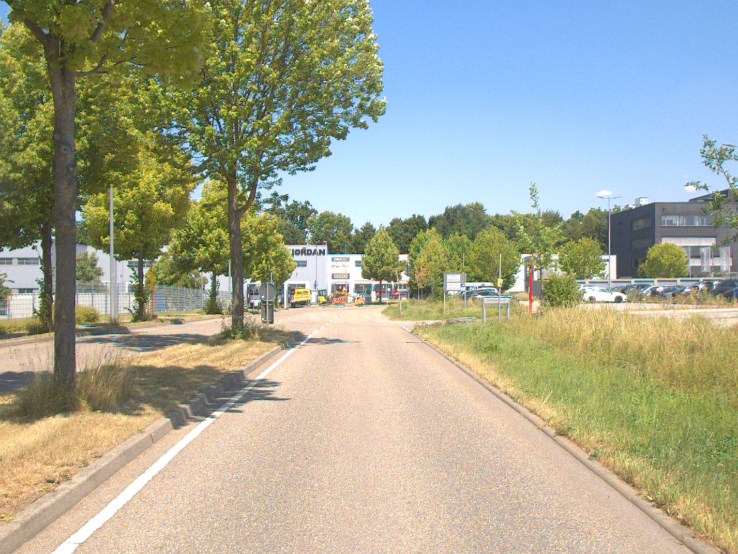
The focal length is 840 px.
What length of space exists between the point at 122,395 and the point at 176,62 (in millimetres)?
3711

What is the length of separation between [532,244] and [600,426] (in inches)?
779

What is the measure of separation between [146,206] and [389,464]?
28608 millimetres

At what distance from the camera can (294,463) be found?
7247mm

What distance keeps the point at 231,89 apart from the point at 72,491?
15.1 metres

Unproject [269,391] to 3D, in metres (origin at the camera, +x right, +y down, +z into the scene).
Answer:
(-1.49, 1.63, 12.49)

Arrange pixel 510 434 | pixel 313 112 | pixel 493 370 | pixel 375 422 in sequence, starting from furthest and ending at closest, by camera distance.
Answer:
pixel 313 112 > pixel 493 370 > pixel 375 422 > pixel 510 434

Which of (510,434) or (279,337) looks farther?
(279,337)

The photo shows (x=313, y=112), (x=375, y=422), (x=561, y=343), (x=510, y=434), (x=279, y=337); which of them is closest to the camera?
(x=510, y=434)

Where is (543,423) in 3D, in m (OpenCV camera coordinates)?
(1.95, 1.55, 9.24)

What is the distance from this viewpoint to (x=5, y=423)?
8199 mm

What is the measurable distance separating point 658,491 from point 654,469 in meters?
0.40

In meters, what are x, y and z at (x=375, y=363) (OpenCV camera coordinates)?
(0.15, 1.73, 17.55)

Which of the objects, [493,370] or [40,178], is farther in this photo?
[40,178]

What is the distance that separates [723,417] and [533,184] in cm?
1985

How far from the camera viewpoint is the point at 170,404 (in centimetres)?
957

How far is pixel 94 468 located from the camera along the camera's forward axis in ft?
21.4

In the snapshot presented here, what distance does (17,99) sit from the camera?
24.1 metres

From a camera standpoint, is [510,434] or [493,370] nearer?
[510,434]

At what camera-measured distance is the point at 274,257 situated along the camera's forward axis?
7991cm

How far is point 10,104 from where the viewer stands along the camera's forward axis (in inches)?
923

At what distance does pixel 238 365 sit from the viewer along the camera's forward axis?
15.4m

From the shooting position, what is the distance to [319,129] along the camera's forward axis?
22801 mm
